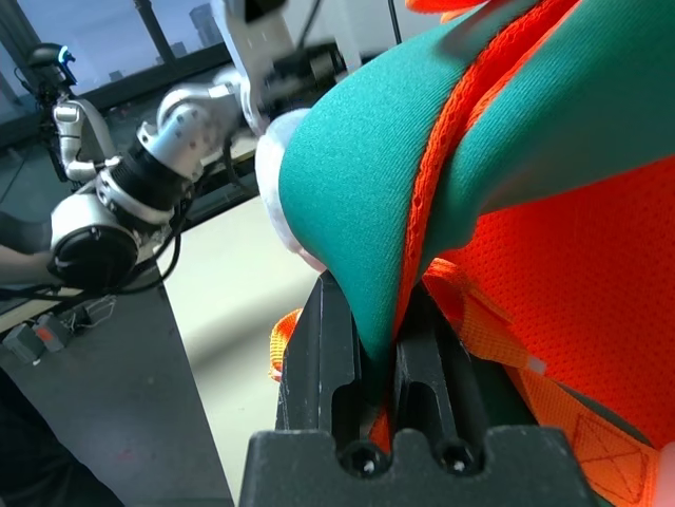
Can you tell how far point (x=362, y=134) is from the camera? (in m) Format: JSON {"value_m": 0.083}
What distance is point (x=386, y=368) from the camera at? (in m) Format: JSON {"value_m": 0.087}
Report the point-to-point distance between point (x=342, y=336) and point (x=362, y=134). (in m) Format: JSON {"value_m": 0.041}
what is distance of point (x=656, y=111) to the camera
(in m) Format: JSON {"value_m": 0.076}
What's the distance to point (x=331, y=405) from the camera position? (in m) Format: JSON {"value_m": 0.071}
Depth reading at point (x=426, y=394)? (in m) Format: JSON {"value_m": 0.075}
